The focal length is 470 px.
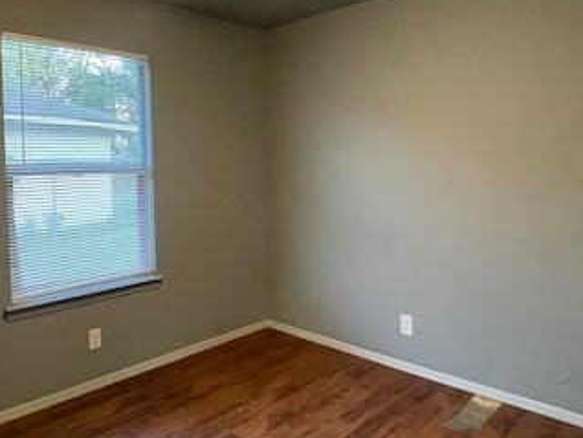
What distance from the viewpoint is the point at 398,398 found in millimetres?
2871

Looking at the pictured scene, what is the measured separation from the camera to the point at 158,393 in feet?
9.53

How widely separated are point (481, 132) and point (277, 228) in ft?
5.86

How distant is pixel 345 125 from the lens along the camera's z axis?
335cm

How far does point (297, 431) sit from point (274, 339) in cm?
128

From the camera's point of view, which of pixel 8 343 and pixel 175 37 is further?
pixel 175 37

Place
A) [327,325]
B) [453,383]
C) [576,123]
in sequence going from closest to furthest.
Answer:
[576,123]
[453,383]
[327,325]

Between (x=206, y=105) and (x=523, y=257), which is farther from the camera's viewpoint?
(x=206, y=105)

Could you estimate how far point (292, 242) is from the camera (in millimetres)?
3819

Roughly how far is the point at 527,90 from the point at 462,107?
36cm

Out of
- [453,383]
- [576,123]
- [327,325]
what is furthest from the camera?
[327,325]

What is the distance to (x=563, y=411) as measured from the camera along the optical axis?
8.64 feet

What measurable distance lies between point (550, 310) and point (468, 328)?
0.48m

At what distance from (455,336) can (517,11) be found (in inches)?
75.3

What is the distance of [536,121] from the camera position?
2.54 m

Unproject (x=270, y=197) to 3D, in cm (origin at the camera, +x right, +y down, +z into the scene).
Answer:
(-18, -20, 393)

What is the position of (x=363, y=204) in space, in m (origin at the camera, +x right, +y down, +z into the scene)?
(0.50, -0.12, 3.33)

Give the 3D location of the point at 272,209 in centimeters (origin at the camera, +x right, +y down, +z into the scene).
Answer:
(-17, -10, 394)

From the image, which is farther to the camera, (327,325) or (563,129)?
(327,325)

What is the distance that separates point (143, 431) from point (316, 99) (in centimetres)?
242

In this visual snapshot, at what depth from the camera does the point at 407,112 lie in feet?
9.93

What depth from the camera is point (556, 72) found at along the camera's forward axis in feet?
8.03

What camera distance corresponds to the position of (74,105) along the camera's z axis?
8.99 ft
